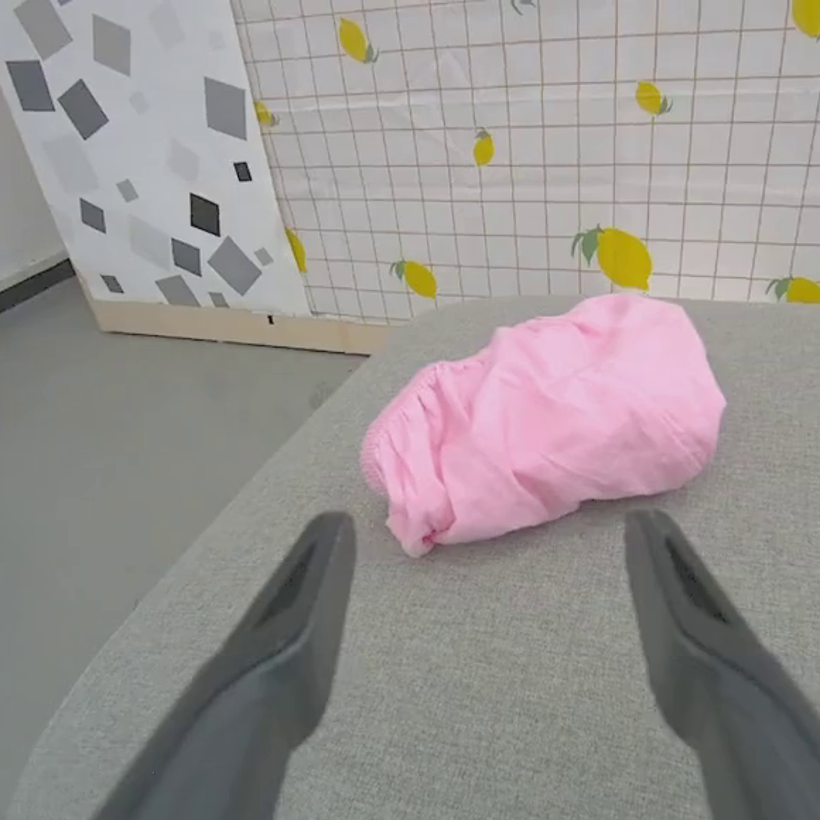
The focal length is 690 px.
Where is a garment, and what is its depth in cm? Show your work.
Pixel: (550, 416)
Endpoints: (362, 466), (711, 373)
Apparent size = sqrt((711 - 362)^2 + (466 - 373)^2) = 361 px
Actual size: about 16.2 cm
Depth = focal length * actual size / apparent size = 690 * 16.2 / 361 = 31.0 cm
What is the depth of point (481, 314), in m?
0.554
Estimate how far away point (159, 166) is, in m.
1.194
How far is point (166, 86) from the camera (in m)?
1.096
